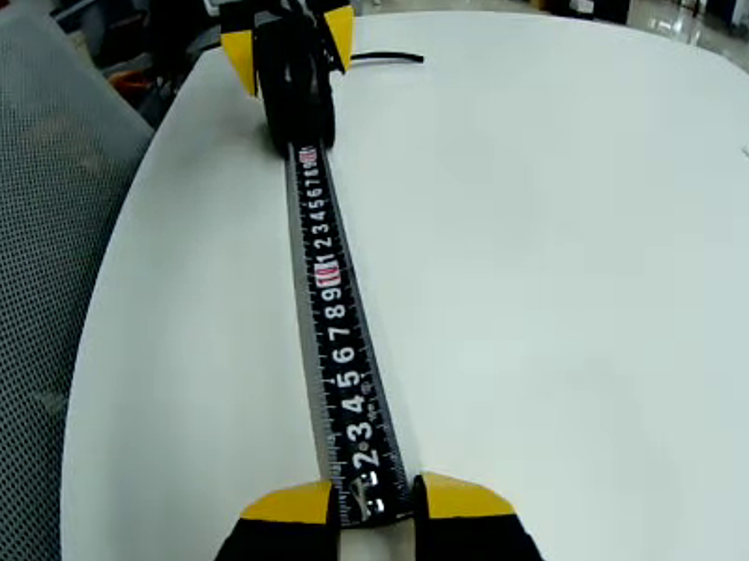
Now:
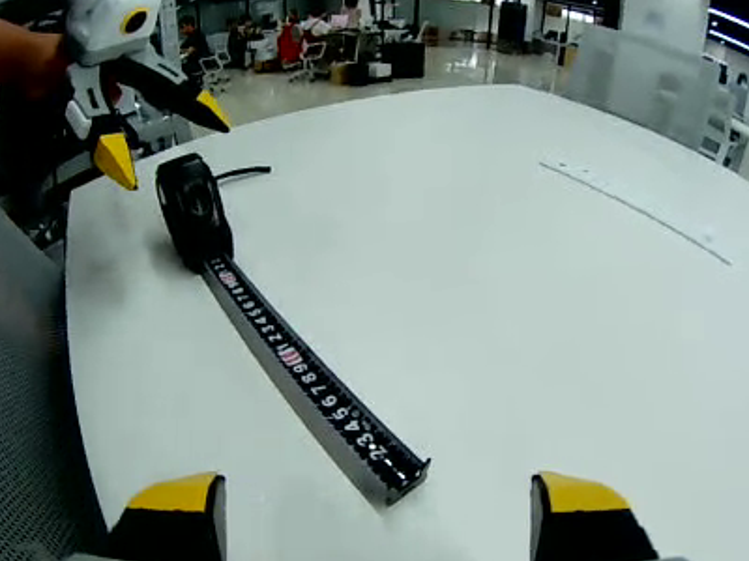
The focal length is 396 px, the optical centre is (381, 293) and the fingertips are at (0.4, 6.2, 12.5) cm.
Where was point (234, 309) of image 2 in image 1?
[295, 198]
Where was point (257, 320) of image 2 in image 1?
[313, 215]
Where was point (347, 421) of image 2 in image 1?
[350, 394]
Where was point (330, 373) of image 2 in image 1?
[362, 314]
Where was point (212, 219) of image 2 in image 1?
[310, 94]
